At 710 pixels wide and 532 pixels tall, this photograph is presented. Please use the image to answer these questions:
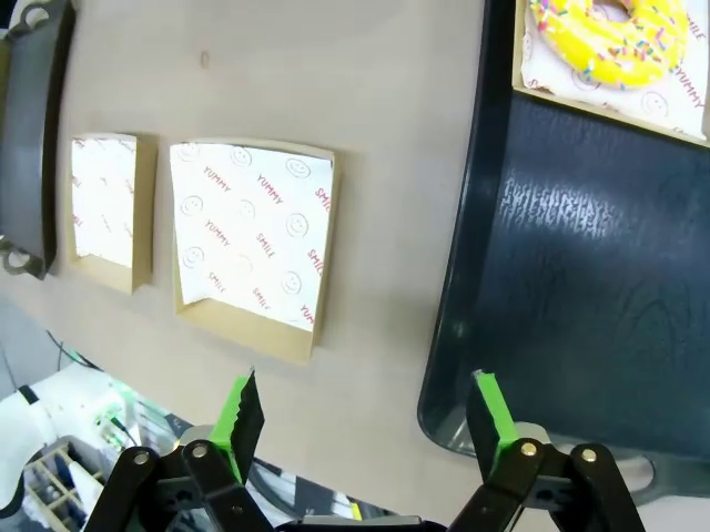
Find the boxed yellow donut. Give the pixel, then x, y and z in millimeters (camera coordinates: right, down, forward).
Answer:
[610, 38], at (125, -119, 149)

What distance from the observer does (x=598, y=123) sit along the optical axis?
19.3cm

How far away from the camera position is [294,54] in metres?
0.253

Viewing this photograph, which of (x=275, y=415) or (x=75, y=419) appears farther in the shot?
(x=75, y=419)

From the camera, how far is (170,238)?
33.3 cm

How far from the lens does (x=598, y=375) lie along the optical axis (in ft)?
0.729

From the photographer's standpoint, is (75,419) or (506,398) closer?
(506,398)

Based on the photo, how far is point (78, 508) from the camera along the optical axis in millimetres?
2081

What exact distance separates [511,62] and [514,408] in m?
0.215

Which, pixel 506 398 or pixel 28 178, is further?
pixel 28 178

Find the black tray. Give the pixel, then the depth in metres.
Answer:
(588, 278), 0.214 metres

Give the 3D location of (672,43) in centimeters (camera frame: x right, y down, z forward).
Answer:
(16.3, -12.0, 13.8)

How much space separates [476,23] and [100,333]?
49.0cm

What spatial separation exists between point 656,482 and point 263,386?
0.322 metres

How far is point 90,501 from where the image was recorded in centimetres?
78.4

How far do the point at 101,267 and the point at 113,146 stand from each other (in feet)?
0.425

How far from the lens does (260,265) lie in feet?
0.981

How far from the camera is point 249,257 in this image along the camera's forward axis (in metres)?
0.301

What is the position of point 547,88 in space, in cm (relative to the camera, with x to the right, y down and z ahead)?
(9.9, -9.9, 18.3)
